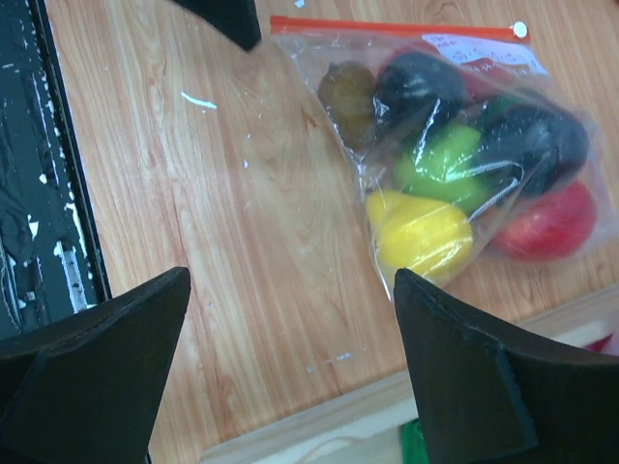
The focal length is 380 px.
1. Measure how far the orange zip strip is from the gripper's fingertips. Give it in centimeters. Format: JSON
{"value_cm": 28.6}
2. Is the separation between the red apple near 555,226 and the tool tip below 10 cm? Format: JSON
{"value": false}
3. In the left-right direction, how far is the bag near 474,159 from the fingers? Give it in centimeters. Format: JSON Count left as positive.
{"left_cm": -11.3}
